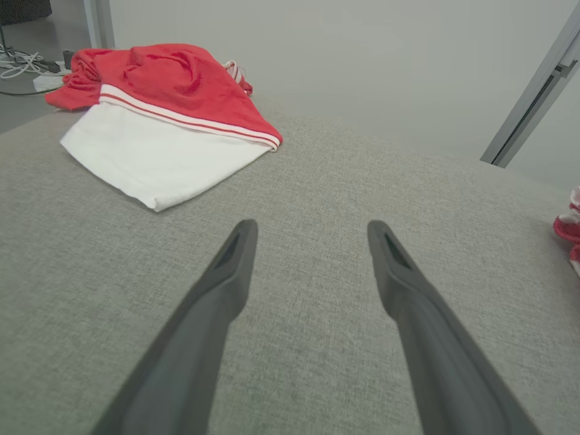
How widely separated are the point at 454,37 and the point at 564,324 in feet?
1.873

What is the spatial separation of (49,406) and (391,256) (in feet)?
0.515

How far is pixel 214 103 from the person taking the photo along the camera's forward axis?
11.98 inches

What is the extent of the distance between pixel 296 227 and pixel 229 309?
0.135m

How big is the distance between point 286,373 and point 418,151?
30.9 cm

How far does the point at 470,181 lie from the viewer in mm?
311

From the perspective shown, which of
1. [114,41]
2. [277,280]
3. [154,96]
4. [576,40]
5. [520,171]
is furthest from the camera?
[114,41]

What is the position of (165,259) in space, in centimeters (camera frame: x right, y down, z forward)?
(-7.4, 2.5, 18.5)

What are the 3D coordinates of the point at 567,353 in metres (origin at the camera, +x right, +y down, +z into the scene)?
(0.174, 0.087, 0.165)

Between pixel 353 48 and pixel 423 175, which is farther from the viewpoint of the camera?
pixel 353 48

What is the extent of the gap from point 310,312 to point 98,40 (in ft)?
3.368

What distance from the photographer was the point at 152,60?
0.964ft

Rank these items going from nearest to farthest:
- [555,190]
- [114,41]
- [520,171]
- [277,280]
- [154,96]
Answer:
[277,280] < [154,96] < [555,190] < [520,171] < [114,41]

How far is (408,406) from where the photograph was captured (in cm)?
14.1

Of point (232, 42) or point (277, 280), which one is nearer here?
point (277, 280)

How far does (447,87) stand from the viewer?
0.588 m

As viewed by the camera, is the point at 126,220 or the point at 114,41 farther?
the point at 114,41

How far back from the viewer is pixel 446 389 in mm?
53

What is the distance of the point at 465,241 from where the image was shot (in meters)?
0.226

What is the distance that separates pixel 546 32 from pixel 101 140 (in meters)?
0.724

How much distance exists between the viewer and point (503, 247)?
227 millimetres

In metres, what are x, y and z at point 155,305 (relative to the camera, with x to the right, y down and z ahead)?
(-0.071, 0.047, 0.166)

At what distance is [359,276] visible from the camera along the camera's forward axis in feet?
0.623
